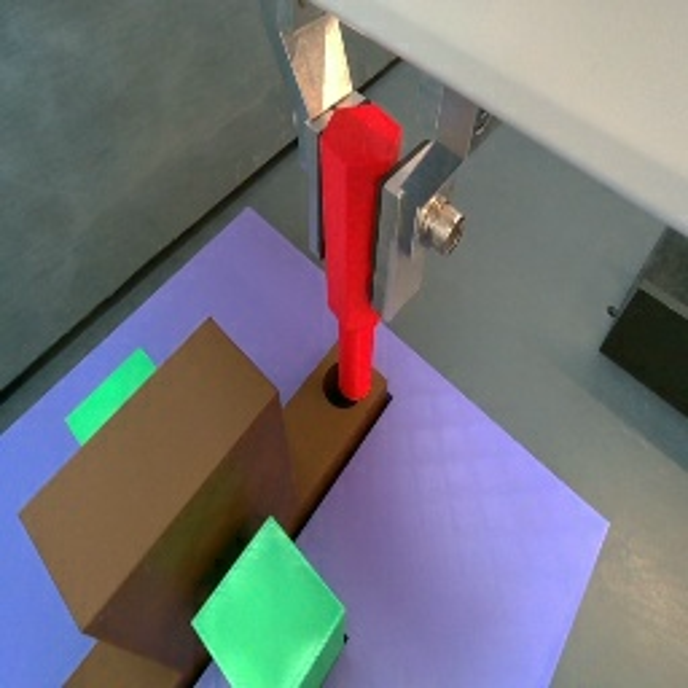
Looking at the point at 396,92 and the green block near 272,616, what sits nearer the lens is the green block near 272,616.
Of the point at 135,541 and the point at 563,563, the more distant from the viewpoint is the point at 563,563.
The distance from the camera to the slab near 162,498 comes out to 10 cm.
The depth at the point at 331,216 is 13 cm.
